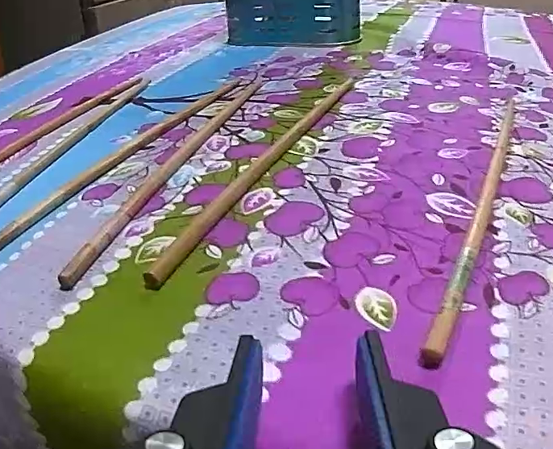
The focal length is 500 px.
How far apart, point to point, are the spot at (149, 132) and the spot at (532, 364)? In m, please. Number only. 0.251
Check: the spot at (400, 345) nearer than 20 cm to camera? Yes
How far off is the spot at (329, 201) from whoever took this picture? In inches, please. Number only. 8.6
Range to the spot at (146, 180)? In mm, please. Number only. 255
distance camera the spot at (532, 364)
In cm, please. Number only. 12.9
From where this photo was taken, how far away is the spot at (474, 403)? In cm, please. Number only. 12.2
